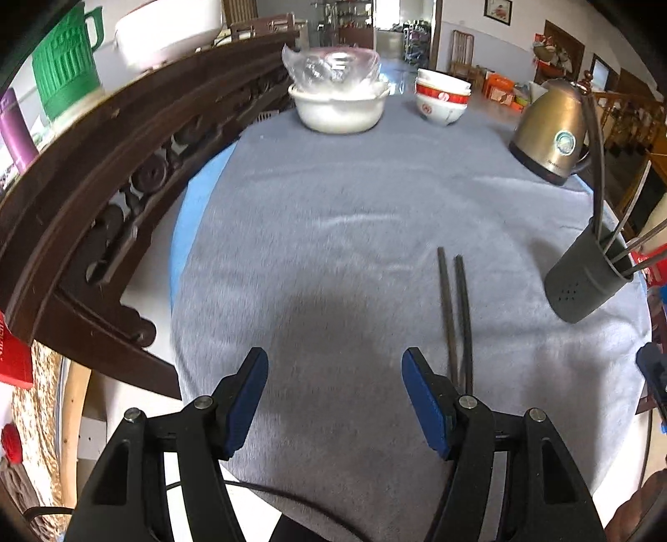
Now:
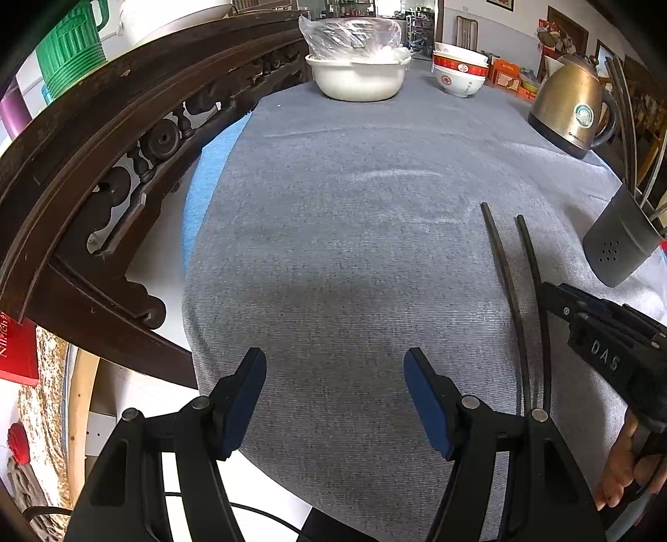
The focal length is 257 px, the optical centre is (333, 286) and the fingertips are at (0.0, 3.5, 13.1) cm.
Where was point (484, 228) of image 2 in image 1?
[436, 273]
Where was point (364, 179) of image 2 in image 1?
[329, 224]
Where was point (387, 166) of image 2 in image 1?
[351, 211]
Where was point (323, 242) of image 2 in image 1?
[285, 288]
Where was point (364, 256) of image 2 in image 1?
[319, 302]
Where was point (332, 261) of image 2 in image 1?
[291, 306]
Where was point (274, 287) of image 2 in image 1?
[243, 327]
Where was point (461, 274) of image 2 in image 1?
[405, 320]
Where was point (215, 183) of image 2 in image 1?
[198, 223]
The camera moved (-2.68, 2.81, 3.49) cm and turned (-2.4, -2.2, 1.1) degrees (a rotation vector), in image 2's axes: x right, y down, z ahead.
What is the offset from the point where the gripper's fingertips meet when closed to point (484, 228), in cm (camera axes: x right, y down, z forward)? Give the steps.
In image 1: (436, 273)
Lens distortion: too large to triangulate
Estimated depth ≈ 20.0 cm
Right of the camera ≈ 13.8 cm
Down from the camera ≈ -5.2 cm
From the fingertips = (right, down, depth) − fingertips = (13.8, -5.2, 20.0) − (0.0, 3.5, 13.1) = (13.8, -8.7, 6.9) cm
Is that point where the fingertips would close? no
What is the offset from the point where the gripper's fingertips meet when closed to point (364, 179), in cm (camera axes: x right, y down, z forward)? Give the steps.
In image 1: (329, 224)
Lens distortion: too large to triangulate
Estimated depth ≈ 23.7 cm
Right of the camera ≈ 3.1 cm
Down from the camera ≈ -10.6 cm
From the fingertips = (right, down, depth) − fingertips = (3.1, -10.6, 23.7) − (0.0, 3.5, 13.1) = (3.1, -14.1, 10.6) cm
Is that point where the fingertips would close? no
